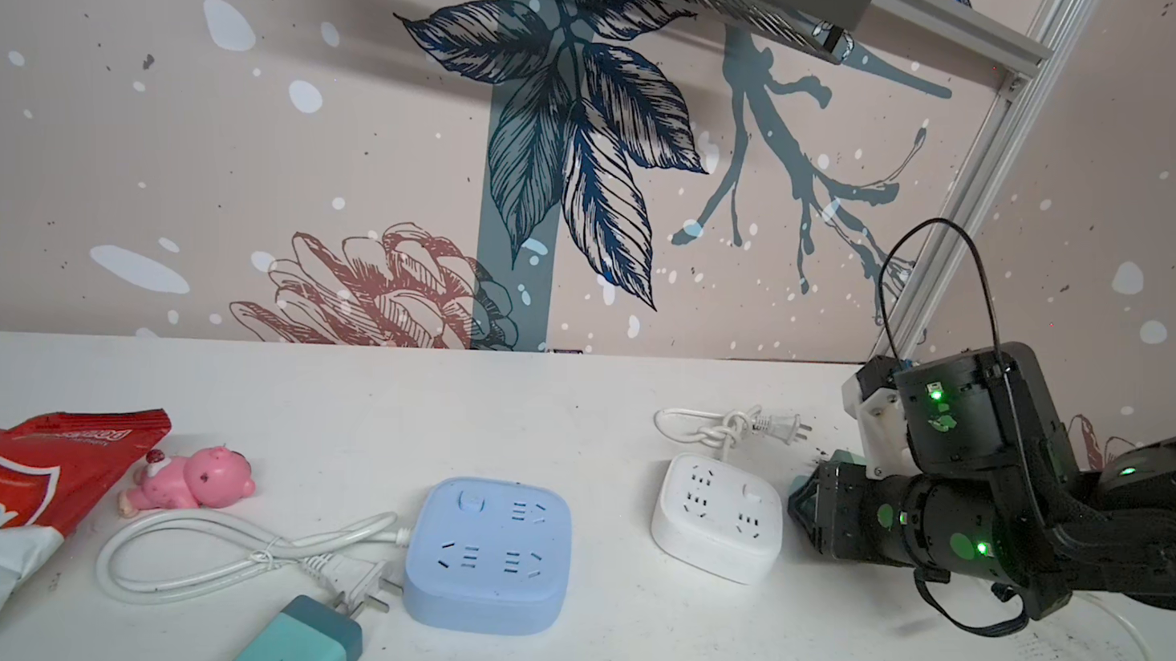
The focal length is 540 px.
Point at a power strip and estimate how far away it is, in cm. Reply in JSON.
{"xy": [718, 518], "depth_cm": 41.4}
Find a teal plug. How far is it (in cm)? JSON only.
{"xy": [306, 649], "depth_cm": 26.3}
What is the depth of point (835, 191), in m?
0.71
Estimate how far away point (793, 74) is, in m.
0.61
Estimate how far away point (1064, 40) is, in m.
0.65
